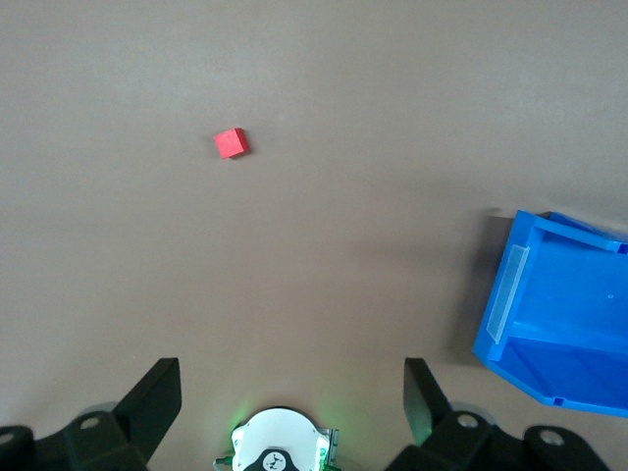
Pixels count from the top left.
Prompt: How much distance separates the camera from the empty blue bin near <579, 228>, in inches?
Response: 20.2 in

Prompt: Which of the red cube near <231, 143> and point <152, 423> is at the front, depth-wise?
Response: Point <152, 423>

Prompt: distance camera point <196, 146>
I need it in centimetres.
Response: 59.0 cm

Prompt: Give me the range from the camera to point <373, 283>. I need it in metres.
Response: 0.633 m

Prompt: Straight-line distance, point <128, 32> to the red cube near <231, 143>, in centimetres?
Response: 21.6 cm

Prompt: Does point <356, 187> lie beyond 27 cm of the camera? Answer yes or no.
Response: Yes

